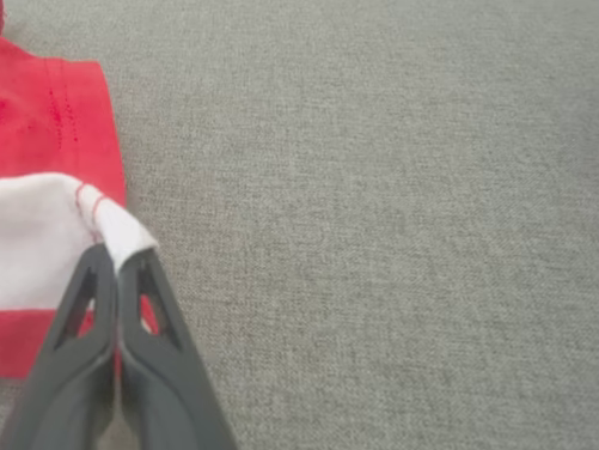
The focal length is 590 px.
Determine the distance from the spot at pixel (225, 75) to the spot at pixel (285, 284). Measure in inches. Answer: approximately 4.4 in
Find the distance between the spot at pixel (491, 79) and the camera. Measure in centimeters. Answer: approximately 26.7 cm
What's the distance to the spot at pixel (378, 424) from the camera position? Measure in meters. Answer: approximately 0.146 m
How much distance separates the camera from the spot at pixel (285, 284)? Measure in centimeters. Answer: approximately 17.0 cm
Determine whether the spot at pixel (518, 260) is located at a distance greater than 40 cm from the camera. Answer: no
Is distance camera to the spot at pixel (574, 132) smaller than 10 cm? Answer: no
